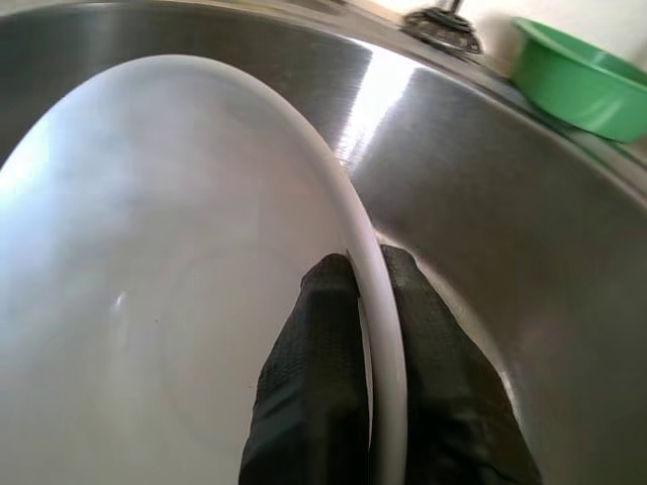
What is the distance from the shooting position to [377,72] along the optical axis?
0.317m

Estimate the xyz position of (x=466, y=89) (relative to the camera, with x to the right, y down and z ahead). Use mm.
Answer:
(112, -115, 317)

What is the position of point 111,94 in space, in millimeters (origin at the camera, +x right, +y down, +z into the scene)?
(-57, -39, 111)

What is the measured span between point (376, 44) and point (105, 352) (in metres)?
0.280

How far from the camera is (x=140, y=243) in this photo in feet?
0.449

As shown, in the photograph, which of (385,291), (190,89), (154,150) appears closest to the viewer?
(385,291)

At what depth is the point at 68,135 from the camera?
0.399 feet

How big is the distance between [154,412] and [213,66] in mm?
107

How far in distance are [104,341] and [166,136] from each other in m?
0.072

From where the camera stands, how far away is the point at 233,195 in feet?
0.397

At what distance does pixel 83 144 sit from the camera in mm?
124

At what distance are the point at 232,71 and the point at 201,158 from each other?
0.129ft

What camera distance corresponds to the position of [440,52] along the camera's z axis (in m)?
0.340

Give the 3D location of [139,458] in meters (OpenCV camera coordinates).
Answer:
(-0.056, 0.068, 0.124)

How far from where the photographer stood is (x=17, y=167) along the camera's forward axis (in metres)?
0.124

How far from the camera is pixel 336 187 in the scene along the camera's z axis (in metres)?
0.074

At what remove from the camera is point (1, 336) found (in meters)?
0.125

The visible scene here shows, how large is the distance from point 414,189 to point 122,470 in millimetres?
283

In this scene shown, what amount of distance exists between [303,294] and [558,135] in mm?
301

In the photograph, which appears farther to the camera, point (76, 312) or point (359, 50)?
point (359, 50)

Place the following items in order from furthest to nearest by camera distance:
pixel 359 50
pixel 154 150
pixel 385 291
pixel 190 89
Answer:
pixel 359 50 > pixel 154 150 > pixel 190 89 > pixel 385 291

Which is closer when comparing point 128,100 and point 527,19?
point 128,100

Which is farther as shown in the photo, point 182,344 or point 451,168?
point 451,168
